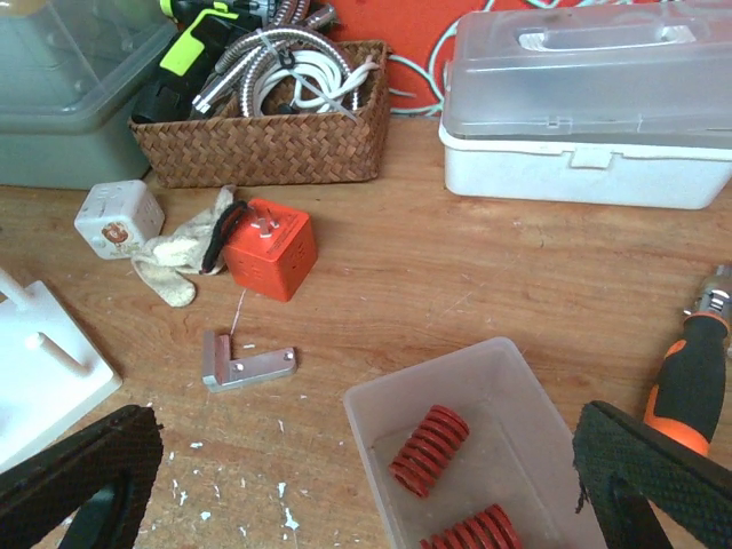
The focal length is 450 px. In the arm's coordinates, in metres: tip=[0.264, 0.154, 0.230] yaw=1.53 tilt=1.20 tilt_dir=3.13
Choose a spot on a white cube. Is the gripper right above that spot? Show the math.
White cube: pixel (118, 217)
Going straight down, the gripper lands: below the image
Gap right in the image ≈ -0.246 m
Gap up in the image ≈ 0.268 m
Image right, in the arm's axes = (cos(yaw), sin(yaw)) = (cos(1.53), sin(1.53)) = (0.041, 0.999)
Image up, in the arm's axes = (-sin(yaw), cos(yaw)) = (-0.999, 0.041)
Move = gap right × image right + gap up × image up = -0.246 × (0.041, 0.999) + 0.268 × (-0.999, 0.041) = (-0.278, -0.235) m
Goal = tip + move = (0.264, 0.154) + (-0.278, -0.235) = (-0.014, -0.081) m
Distance to move = √((-0.278)² + (-0.235)²) = 0.364 m
Lined up (within 0.02 m)? 0.364 ≥ 0.02, so no
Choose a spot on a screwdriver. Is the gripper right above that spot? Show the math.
Screwdriver: pixel (692, 378)
Going straight down, the gripper lands: below the image
Gap right in the image ≈ 0.193 m
Gap up in the image ≈ 0.100 m
Image right, in the arm's axes = (cos(yaw), sin(yaw)) = (cos(1.53), sin(1.53)) = (0.041, 0.999)
Image up, in the arm's axes = (-sin(yaw), cos(yaw)) = (-0.999, 0.041)
Move = gap right × image right + gap up × image up = 0.193 × (0.041, 0.999) + 0.100 × (-0.999, 0.041) = (-0.092, 0.197) m
Goal = tip + move = (0.264, 0.154) + (-0.092, 0.197) = (0.172, 0.351) m
Distance to move = √((-0.092)² + 0.197²) = 0.217 m
Lined up (within 0.02 m)? 0.217 ≥ 0.02, so no
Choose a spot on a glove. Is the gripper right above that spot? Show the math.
Glove: pixel (177, 254)
Going straight down, the gripper lands: below the image
Gap right in the image ≈ -0.181 m
Gap up in the image ≈ 0.229 m
Image right, in the arm's axes = (cos(yaw), sin(yaw)) = (cos(1.53), sin(1.53)) = (0.041, 0.999)
Image up, in the arm's axes = (-sin(yaw), cos(yaw)) = (-0.999, 0.041)
Move = gap right × image right + gap up × image up = -0.181 × (0.041, 0.999) + 0.229 × (-0.999, 0.041) = (-0.236, -0.171) m
Goal = tip + move = (0.264, 0.154) + (-0.236, -0.171) = (0.028, -0.017) m
Distance to move = √((-0.236)² + (-0.171)²) = 0.291 m
Lined up (within 0.02 m)? 0.291 ≥ 0.02, so no
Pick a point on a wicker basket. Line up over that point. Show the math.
Wicker basket: pixel (263, 126)
Going straight down, the gripper lands: below the image
Gap right in the image ≈ -0.115 m
Gap up in the image ≈ 0.357 m
Image right, in the arm's axes = (cos(yaw), sin(yaw)) = (cos(1.53), sin(1.53)) = (0.041, 0.999)
Image up, in the arm's axes = (-sin(yaw), cos(yaw)) = (-0.999, 0.041)
Move = gap right × image right + gap up × image up = -0.115 × (0.041, 0.999) + 0.357 × (-0.999, 0.041) = (-0.361, -0.100) m
Goal = tip + move = (0.264, 0.154) + (-0.361, -0.100) = (-0.097, 0.054) m
Distance to move = √((-0.361)² + (-0.100)²) = 0.375 m
Already lined up (within 0.02 m)? 0.375 ≥ 0.02, so no
